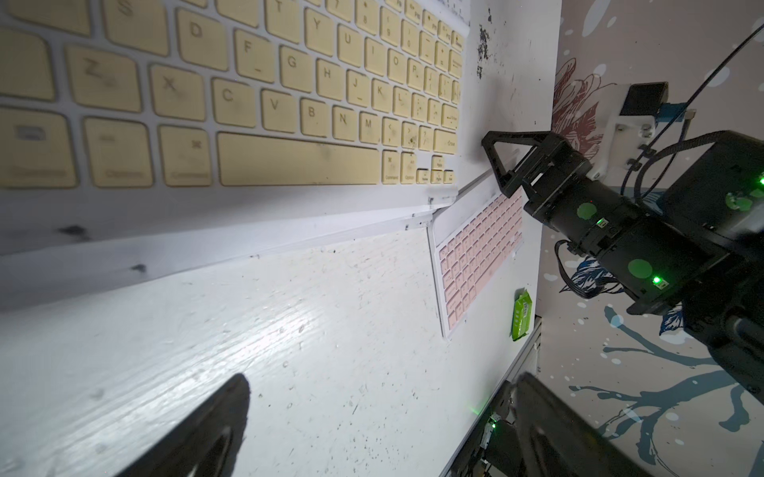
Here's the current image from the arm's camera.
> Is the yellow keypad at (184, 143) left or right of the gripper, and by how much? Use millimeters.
Left by 69 mm.
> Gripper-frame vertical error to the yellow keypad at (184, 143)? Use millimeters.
Up by 72 mm.
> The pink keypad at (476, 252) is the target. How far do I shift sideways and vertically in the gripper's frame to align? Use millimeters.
Right by 124 mm and down by 88 mm.
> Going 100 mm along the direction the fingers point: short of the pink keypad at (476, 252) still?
Yes.
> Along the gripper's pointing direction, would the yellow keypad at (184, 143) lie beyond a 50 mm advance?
No.
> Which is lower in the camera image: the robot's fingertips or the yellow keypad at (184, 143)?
The robot's fingertips.
